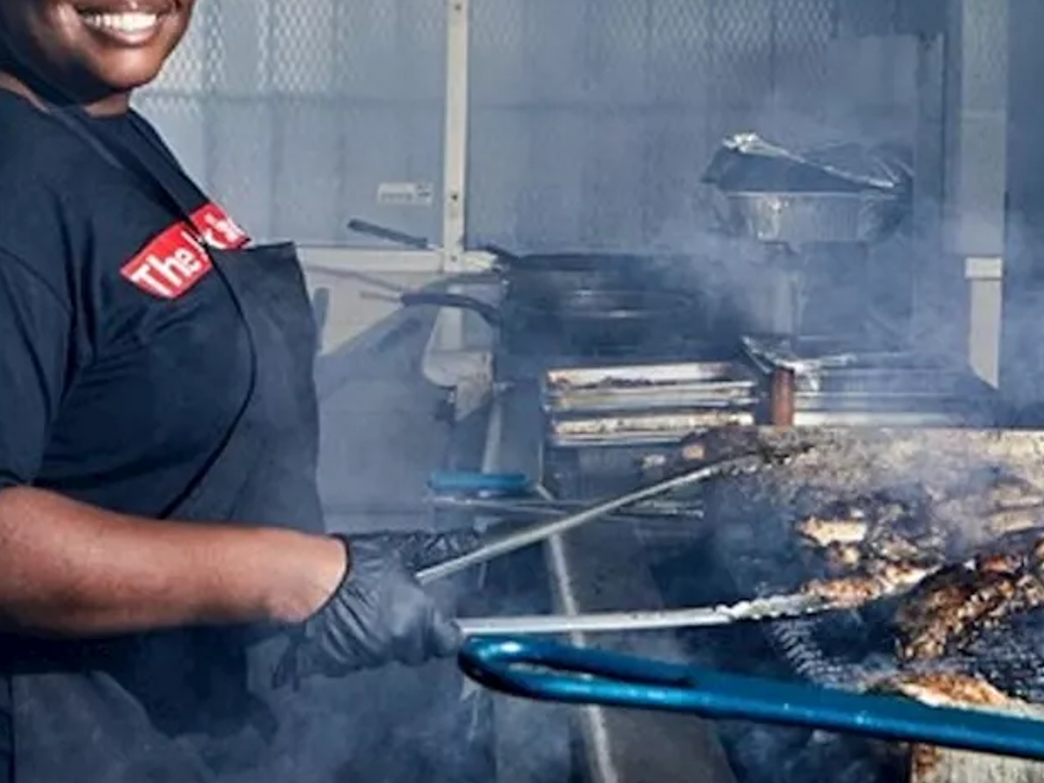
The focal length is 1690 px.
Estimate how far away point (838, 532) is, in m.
2.63
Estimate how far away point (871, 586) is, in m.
2.39
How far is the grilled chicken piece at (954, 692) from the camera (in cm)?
178.4
